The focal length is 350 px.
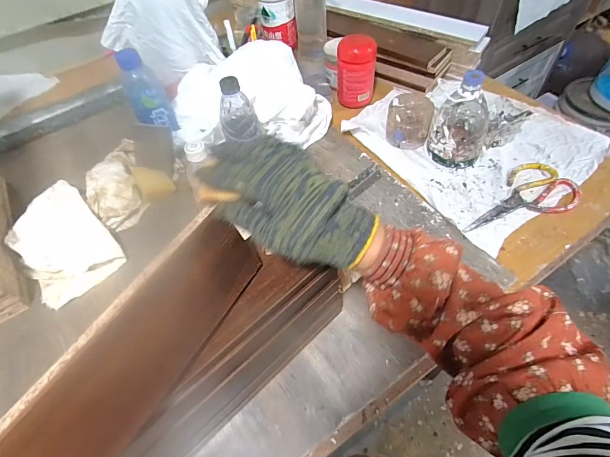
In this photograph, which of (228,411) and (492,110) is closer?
(228,411)

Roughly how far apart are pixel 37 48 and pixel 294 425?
121.2 centimetres

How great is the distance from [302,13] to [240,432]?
0.854 meters

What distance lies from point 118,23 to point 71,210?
0.397 metres

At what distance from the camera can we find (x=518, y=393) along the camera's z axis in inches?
9.76

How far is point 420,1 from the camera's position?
151.6 cm

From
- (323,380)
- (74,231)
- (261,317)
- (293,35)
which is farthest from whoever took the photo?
(293,35)

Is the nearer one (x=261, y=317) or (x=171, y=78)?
(x=261, y=317)

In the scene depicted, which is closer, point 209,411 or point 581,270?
point 209,411

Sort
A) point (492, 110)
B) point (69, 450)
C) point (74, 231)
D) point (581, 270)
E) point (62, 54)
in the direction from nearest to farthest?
point (69, 450)
point (74, 231)
point (492, 110)
point (62, 54)
point (581, 270)

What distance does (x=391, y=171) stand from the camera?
2.344ft

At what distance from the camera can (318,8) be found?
806 millimetres

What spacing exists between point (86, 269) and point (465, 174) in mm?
734

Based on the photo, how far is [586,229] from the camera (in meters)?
0.632

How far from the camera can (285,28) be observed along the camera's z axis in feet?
2.917

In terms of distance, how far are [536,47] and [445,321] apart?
6.967 ft

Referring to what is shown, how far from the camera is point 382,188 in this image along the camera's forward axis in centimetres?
68.8

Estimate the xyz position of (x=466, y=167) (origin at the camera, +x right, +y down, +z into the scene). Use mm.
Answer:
(333, -126, 728)

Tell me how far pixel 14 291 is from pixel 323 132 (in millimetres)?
634

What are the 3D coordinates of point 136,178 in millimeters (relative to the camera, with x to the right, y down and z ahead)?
(-324, -96, 677)

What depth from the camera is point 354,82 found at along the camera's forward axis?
0.799 metres

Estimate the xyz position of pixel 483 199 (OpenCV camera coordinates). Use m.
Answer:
(0.342, -0.055, 0.675)

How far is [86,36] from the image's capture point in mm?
1049
